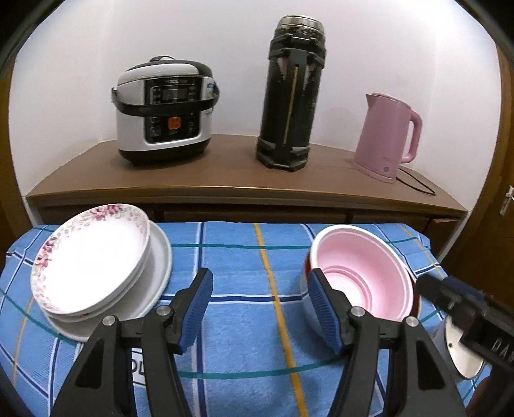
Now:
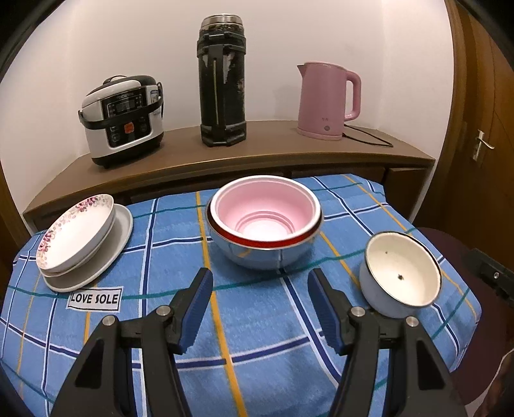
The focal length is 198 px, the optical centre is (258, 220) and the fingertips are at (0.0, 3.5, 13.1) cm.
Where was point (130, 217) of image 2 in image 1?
[168, 246]
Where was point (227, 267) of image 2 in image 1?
[308, 339]
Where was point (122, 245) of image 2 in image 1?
[159, 289]
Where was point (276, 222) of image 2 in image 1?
[350, 280]
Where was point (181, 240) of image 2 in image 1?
[247, 298]
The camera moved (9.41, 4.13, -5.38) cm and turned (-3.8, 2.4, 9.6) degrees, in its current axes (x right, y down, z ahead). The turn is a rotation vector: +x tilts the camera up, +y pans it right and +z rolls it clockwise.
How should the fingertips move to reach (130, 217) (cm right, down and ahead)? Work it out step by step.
In image 1: (168, 246)
Lens distortion: too large to triangulate
Depth by eye ≈ 27.1 cm
Right of the camera ≈ -20.6 cm
Down from the camera ≈ -0.5 cm
Offset = (right, down, depth) - fingertips = (-20.6, -0.5, 27.1) - (0.0, 3.5, 13.1) = (-20.6, -4.0, 14.0) cm
Between the fingers? no
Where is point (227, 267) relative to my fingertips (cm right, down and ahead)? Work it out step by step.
In image 1: (308, 339)
Lens distortion: too large to triangulate
Depth by eye ≈ 22.1 cm
Right of the camera = (x - centre x) · depth / focal length = (227 - 258) · 22.1 / 198 = -3.5 cm
Down from the camera = (y - centre y) · depth / focal length = (267 - 220) · 22.1 / 198 = 5.2 cm
Offset = (right, down, depth) - fingertips = (-3.5, 5.2, 22.1) - (0.0, 3.5, 13.1) = (-3.5, 1.7, 9.0) cm
Between the fingers? no
